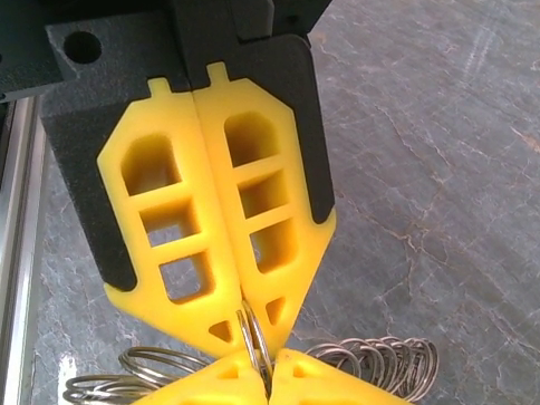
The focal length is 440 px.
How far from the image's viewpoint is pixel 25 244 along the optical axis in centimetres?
29.3

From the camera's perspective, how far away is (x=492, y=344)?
0.25 metres

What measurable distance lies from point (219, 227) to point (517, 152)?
1.150 feet

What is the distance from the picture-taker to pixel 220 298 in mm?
90

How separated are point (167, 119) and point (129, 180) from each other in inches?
0.55

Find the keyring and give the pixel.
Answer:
(252, 338)

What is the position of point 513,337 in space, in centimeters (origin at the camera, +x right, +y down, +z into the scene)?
(14.3, 7.9, 25.3)

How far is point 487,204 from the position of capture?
321mm

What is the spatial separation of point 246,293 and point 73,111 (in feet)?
0.16

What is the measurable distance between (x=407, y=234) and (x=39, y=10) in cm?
26.9

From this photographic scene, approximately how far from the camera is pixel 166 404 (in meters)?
0.07

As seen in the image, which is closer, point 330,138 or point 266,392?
point 266,392

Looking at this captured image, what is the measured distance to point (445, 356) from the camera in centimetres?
24.5

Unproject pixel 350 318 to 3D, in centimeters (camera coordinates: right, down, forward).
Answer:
(4.8, 7.0, 26.0)

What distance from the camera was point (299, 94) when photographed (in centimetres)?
9.0

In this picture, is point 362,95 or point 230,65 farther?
point 362,95

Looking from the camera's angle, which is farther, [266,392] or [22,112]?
[22,112]

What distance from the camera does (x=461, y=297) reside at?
10.64 inches
